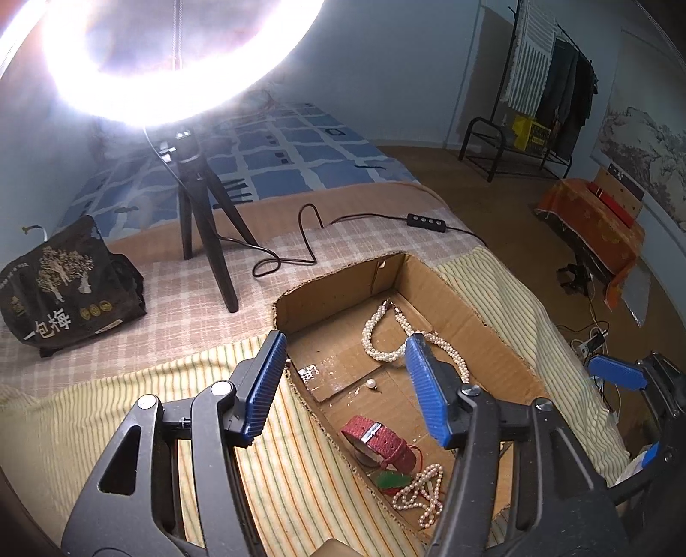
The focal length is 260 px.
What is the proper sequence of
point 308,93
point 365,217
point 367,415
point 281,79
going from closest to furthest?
1. point 367,415
2. point 365,217
3. point 281,79
4. point 308,93

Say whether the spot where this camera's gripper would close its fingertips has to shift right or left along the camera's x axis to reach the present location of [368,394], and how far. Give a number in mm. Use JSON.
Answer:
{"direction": "right", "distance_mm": 24}

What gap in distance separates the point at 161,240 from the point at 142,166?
0.469 metres

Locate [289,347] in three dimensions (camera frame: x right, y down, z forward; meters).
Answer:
(-0.055, 0.078, 0.257)

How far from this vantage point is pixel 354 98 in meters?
1.399

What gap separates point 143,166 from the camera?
58.9cm

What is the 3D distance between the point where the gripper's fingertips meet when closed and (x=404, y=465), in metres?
0.119

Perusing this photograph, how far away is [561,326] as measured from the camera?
2.406 feet

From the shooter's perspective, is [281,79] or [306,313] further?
[281,79]

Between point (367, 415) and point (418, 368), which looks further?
point (367, 415)

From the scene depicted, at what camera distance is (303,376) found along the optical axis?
236mm

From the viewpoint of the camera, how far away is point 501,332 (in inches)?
11.56

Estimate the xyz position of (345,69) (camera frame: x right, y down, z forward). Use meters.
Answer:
(0.011, -1.185, 1.233)

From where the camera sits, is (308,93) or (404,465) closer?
(404,465)

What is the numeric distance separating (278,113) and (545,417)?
4.120ft

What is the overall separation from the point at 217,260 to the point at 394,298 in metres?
0.212

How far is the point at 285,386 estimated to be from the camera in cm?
23.3

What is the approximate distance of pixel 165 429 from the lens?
60 millimetres

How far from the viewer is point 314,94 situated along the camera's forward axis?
4.237ft

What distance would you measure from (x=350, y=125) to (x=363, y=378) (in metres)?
1.654

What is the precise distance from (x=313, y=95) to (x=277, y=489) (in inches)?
65.45

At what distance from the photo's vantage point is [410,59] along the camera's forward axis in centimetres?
127.5

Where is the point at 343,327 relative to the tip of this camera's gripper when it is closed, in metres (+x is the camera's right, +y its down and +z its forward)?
(0.000, 0.026, 0.150)

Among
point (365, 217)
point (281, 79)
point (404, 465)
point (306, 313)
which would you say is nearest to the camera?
point (404, 465)

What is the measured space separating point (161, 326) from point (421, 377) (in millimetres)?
298

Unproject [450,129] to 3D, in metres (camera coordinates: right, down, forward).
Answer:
(0.858, -1.135, 1.784)

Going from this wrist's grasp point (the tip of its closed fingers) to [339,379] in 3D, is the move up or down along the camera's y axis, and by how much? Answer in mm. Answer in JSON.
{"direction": "down", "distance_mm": 69}
